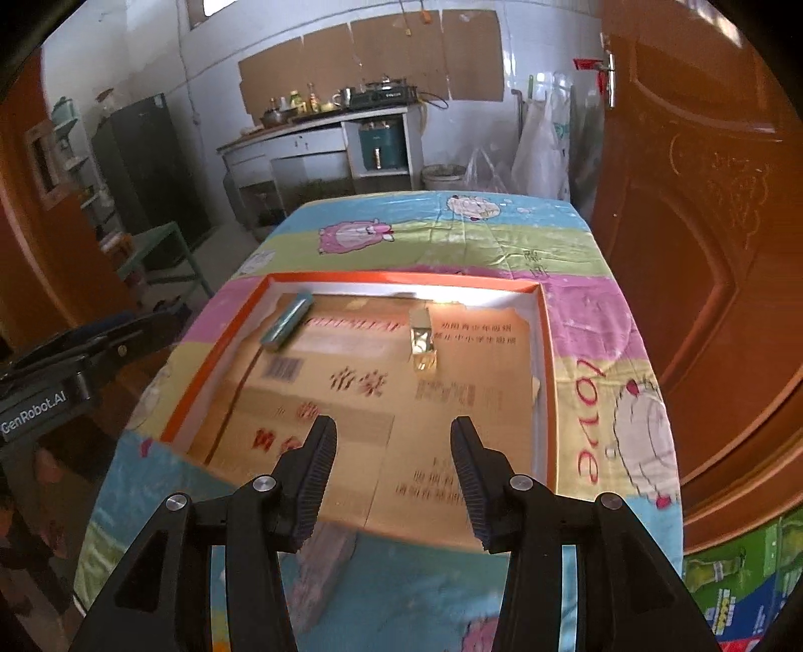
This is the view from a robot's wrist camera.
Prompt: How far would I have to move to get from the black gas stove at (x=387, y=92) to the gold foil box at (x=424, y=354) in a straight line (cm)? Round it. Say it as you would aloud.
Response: One hundred forty-nine centimetres.

